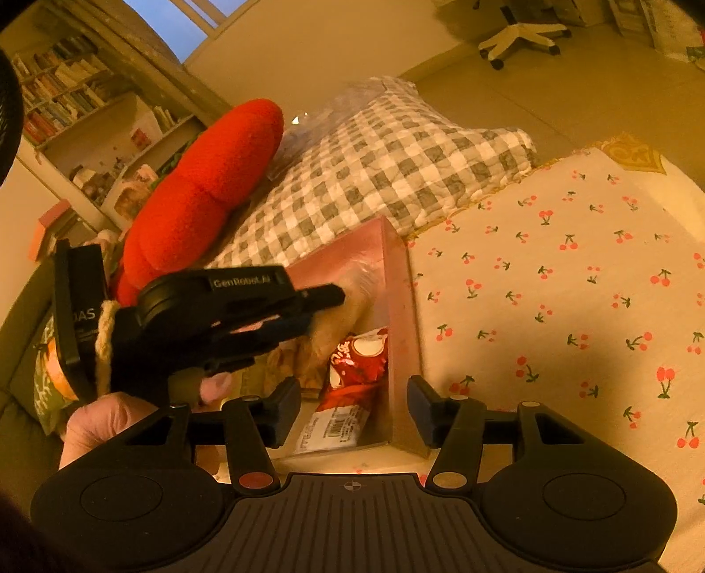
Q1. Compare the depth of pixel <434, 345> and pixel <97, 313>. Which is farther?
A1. pixel <434, 345>

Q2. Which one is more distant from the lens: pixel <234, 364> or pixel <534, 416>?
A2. pixel <234, 364>

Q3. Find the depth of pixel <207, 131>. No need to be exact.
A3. 419 millimeters

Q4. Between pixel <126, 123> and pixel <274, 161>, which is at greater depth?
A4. pixel <126, 123>

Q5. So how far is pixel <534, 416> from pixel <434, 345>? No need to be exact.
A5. 155 millimeters

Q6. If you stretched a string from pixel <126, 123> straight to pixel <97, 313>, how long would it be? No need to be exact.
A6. 2315 millimeters

